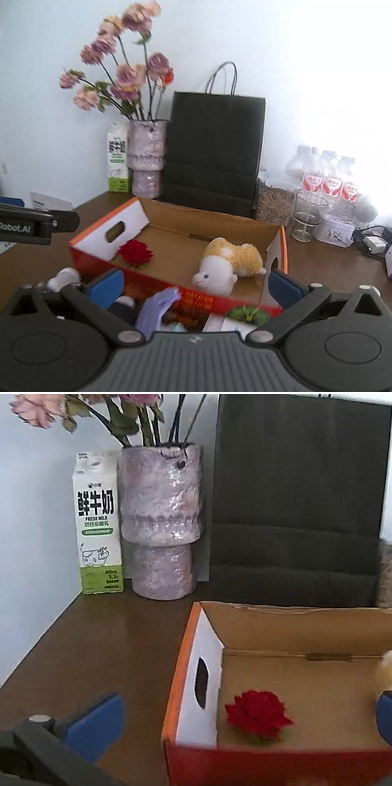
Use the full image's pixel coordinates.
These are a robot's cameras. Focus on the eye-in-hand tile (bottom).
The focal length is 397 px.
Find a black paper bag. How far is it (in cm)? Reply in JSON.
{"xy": [296, 496], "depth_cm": 56.2}
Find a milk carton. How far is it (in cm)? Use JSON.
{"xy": [99, 531], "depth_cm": 59.5}
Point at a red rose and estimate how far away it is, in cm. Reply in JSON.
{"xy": [258, 710], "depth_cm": 35.6}
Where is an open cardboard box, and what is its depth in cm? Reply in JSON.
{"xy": [196, 692], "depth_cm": 35.0}
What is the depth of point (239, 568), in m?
0.60
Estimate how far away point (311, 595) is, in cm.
61.4
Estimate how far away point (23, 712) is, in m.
0.36
